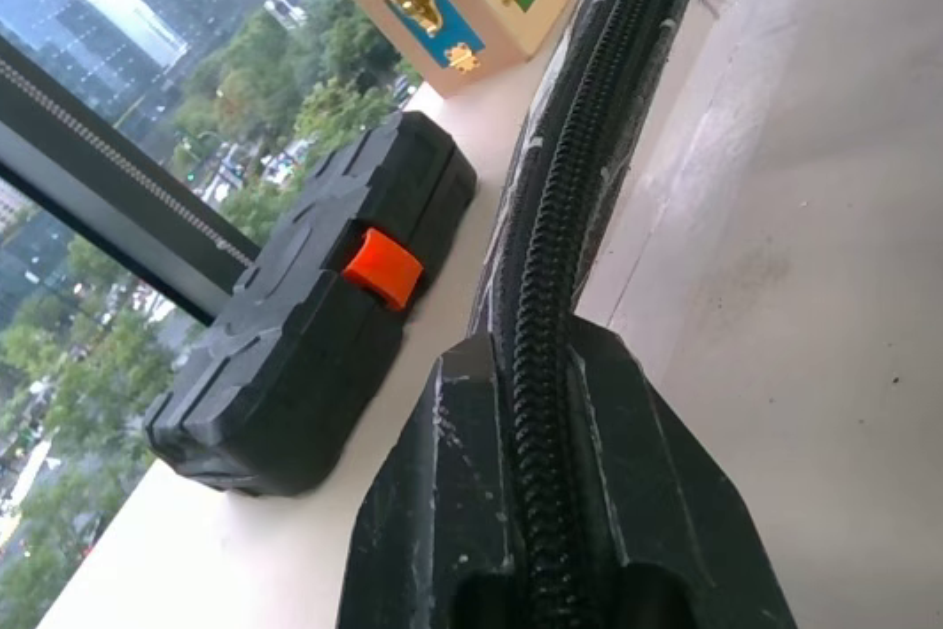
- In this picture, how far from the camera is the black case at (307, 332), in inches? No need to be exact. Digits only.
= 12
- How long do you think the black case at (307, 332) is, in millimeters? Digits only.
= 208
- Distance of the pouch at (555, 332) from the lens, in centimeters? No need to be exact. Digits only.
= 8
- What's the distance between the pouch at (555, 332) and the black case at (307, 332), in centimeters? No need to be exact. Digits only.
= 23
